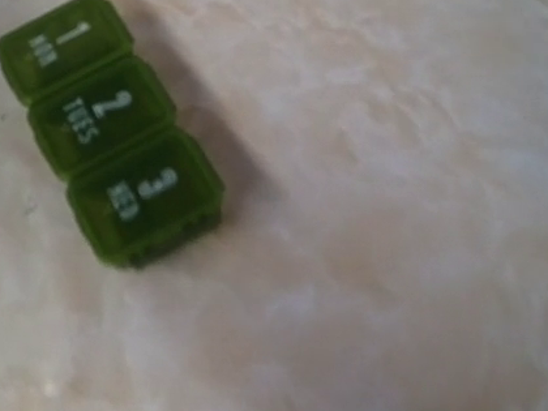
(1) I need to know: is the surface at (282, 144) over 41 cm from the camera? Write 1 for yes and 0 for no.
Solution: 0
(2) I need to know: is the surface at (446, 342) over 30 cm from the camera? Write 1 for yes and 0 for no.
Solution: 0
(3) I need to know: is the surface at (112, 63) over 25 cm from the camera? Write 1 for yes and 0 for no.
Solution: 0
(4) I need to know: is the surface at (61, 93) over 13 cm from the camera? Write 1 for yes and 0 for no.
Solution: 1
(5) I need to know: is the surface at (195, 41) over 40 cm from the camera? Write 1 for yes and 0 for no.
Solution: 0
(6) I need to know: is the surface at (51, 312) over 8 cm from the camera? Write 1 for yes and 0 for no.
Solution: 1
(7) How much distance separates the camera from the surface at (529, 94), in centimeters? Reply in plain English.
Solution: From the lens, the surface at (529, 94) is about 22.9 cm away.
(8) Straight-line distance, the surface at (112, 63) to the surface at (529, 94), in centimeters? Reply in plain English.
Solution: The distance of the surface at (112, 63) from the surface at (529, 94) is about 14.4 cm.
